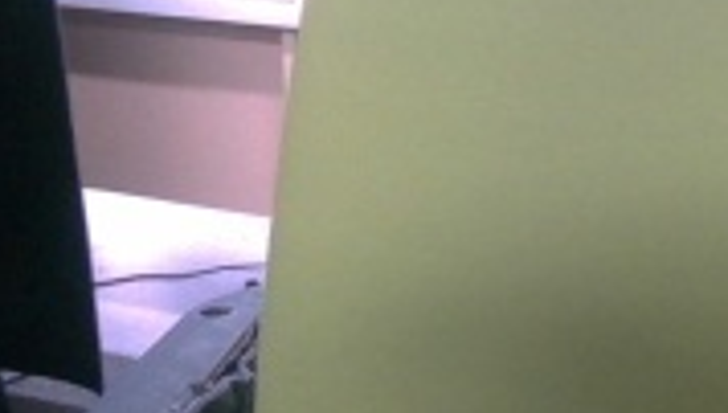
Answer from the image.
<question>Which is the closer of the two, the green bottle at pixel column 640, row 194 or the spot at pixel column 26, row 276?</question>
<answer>green bottle at pixel column 640, row 194</answer>
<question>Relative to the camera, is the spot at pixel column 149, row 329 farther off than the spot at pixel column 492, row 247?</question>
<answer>Yes</answer>
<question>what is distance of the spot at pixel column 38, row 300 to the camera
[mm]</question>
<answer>1432</answer>
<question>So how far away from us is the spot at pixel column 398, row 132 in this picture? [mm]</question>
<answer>61</answer>
